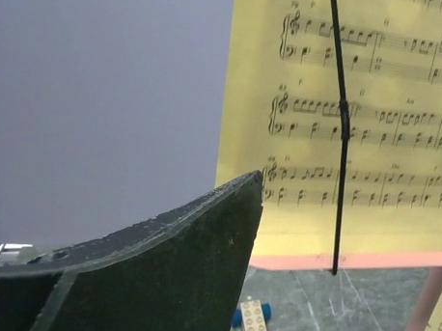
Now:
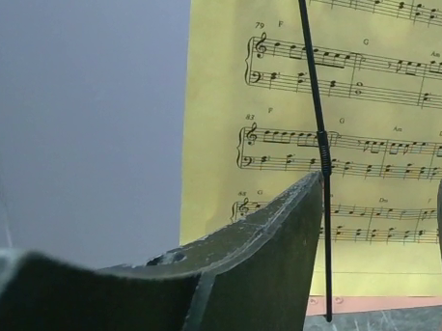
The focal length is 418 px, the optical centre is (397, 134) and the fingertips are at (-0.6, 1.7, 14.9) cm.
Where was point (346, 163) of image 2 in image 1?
[364, 131]
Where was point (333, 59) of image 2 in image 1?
[357, 37]
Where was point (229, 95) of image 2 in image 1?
[265, 67]
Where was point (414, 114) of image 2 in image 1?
[425, 88]
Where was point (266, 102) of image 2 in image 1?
[297, 75]
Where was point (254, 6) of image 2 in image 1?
out of view
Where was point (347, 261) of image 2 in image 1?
[359, 223]
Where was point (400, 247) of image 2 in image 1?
[407, 210]
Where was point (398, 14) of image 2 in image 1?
out of view
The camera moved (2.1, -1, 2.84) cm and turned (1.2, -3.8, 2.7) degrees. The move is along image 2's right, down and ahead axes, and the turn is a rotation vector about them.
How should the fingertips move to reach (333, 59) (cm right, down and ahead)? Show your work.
In image 1: (357, 37)
Lens distortion: small
Without the rotation = (357, 37) rotated by (-1.2, 3.8, -2.7) degrees = (381, 48)
Shift in x = 381 - 333 = 48 px
Pixels from centre = 381 - 397 = -16 px
Depth = (focal length × move right - pixels from centre × move ahead) / shift = (418 × 2.1 - (-16) × 2.84) / 48 = (877.8 - (-45.44)) / 48 = 923.24 / 48 = 19.2 cm
Right of the camera = (x - centre x) × depth / focal length = (333 - 397) × 19.2 / 418 = -2.9 cm
Down from the camera = (y - centre y) × depth / focal length = (59 - 134) × 19.2 / 418 = -3.4 cm
Offset = (right, down, depth) - fingertips = (-2.9, -3.4, 19.2) - (-0.6, 1.7, 14.9) = (-2.3, -5.1, 4.3) cm
Between the fingers? no
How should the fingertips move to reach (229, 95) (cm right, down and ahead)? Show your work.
In image 1: (265, 67)
Lens distortion: small
Without the rotation = (265, 67) rotated by (-1.2, 3.8, -2.7) degrees = (293, 83)
Shift in x = 293 - 229 = 64 px
Pixels from centre = 293 - 397 = -104 px
Depth = (focal length × move right - pixels from centre × move ahead) / shift = (418 × 2.1 - (-104) × 2.84) / 64 = (877.8 - (-295.36)) / 64 = 1173.16 / 64 = 18.3 cm
Right of the camera = (x - centre x) × depth / focal length = (229 - 397) × 18.3 / 418 = -7.4 cm
Down from the camera = (y - centre y) × depth / focal length = (95 - 134) × 18.3 / 418 = -1.7 cm
Offset = (right, down, depth) - fingertips = (-7.4, -1.7, 18.3) - (-0.6, 1.7, 14.9) = (-6.8, -3.4, 3.4) cm
Between the fingers? no
